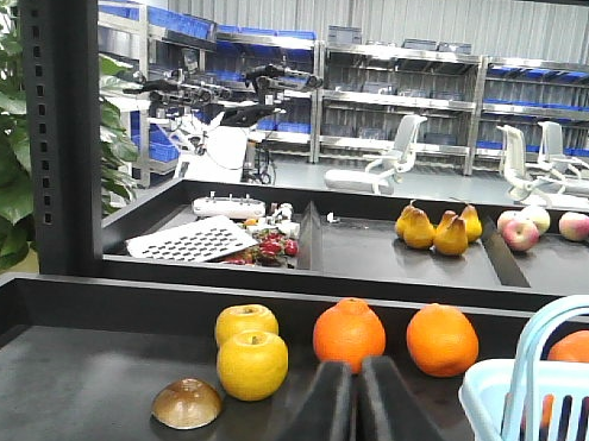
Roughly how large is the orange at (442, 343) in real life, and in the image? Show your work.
True size ≈ 9.1 cm
Edge pixels: (442, 304), (442, 376)
Size in pixels = 376 - 304 = 72 px
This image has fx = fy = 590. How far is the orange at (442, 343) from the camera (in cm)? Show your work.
Depth = focal length × true size / size in pixels = 590 × 9.1 / 72 = 74.6 cm
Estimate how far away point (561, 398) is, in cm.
48.7
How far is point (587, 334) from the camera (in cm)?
74.4
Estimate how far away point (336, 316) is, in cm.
74.2
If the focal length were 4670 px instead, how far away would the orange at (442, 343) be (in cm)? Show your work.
Depth = focal length × true size / size in pixels = 4670 × 9.1 / 72 = 590.2 cm
